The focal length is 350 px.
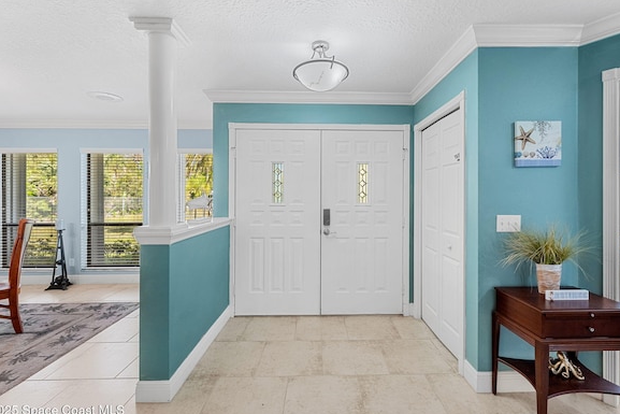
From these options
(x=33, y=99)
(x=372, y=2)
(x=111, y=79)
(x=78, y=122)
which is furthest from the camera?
(x=78, y=122)

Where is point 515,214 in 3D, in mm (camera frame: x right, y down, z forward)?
(1411, 51, 2332)

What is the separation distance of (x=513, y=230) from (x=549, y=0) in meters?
1.42

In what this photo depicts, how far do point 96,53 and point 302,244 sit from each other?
8.29ft

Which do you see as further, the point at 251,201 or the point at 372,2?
the point at 251,201

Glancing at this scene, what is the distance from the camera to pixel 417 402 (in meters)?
2.24

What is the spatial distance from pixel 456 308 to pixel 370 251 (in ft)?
3.97

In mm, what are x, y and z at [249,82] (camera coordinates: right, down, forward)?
(-591, -1233, 3433)

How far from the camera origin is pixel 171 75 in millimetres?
2391

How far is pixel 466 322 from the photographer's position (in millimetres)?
2518

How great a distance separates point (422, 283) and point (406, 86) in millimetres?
2079

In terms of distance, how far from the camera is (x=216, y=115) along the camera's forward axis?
150 inches

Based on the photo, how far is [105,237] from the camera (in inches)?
214

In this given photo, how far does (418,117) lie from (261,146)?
172cm

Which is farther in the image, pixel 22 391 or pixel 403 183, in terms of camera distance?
pixel 403 183

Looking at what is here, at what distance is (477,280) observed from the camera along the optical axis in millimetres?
2354

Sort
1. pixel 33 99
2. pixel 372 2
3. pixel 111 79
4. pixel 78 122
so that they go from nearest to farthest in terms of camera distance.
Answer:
pixel 372 2 < pixel 111 79 < pixel 33 99 < pixel 78 122

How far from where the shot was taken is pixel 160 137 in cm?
235

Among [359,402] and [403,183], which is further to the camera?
[403,183]

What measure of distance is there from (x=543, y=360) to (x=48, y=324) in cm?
439

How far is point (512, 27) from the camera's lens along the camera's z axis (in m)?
2.25

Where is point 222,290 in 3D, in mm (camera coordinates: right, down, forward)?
(-895, 864, 3636)

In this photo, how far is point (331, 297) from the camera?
3.87m
